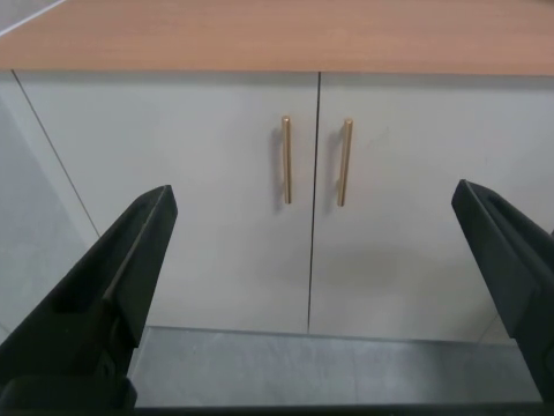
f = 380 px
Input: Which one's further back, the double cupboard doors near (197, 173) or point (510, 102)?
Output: That would be the double cupboard doors near (197, 173).
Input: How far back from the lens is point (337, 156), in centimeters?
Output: Depth: 54.2 cm.
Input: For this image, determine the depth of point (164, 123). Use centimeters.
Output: Looks like 52.9 cm.
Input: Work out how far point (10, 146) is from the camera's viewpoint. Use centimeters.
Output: About 55.4 cm from the camera.
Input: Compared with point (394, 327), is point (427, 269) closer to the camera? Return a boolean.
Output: true
